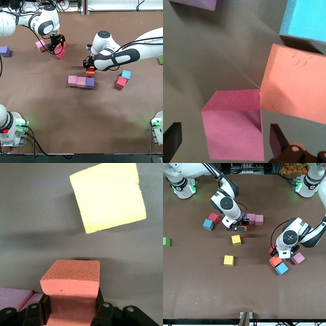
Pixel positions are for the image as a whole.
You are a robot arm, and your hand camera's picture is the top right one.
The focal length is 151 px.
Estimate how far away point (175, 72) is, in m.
0.21
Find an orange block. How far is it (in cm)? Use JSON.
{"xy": [304, 85], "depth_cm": 12.9}
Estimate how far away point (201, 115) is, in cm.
22.1
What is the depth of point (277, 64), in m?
0.13
